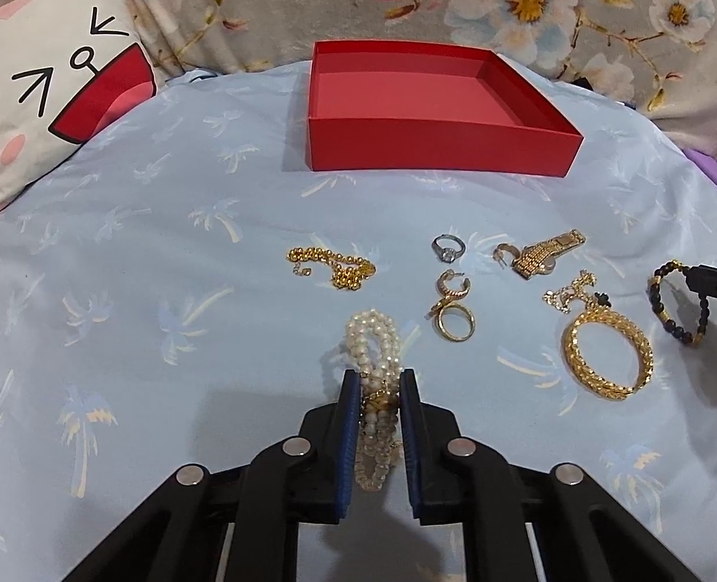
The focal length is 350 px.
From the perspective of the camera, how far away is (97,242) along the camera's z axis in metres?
0.209

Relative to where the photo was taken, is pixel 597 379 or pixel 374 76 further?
pixel 374 76

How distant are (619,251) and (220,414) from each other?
0.936 ft

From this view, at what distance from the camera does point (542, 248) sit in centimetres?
20.6

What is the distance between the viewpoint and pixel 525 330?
0.557 ft

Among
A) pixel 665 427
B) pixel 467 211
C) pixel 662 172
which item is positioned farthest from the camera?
pixel 662 172

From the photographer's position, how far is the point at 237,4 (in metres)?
0.378

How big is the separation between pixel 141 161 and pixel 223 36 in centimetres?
30.3

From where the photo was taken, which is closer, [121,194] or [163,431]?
[163,431]

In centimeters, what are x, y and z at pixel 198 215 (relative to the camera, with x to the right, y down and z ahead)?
(-11.4, -5.3, 22.9)

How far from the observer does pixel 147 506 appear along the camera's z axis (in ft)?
0.167

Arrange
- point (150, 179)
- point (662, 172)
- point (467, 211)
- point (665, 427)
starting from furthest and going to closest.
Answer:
1. point (662, 172)
2. point (150, 179)
3. point (467, 211)
4. point (665, 427)

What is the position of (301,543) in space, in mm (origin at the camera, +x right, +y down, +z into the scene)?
(-22, 93, 104)

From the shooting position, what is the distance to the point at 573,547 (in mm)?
39

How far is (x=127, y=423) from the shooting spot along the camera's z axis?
0.129 meters

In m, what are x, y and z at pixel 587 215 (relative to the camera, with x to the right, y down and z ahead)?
(0.192, -0.064, 0.247)

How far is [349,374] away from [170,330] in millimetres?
107

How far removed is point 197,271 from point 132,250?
0.063 metres

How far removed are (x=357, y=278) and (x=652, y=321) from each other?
196 millimetres

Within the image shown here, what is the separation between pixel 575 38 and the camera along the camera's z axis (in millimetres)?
390

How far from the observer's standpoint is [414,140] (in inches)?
9.90

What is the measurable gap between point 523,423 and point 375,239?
13.5 cm

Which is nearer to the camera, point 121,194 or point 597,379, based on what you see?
point 597,379
